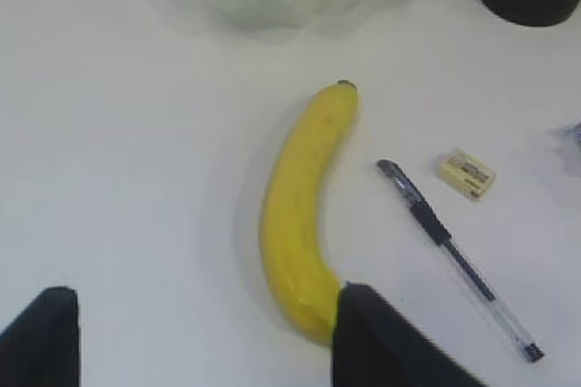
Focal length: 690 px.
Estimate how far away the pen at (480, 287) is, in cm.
40.5
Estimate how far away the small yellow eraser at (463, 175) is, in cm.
47.3
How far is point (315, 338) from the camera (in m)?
0.393
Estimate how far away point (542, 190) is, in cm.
46.2
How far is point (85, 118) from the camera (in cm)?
49.1
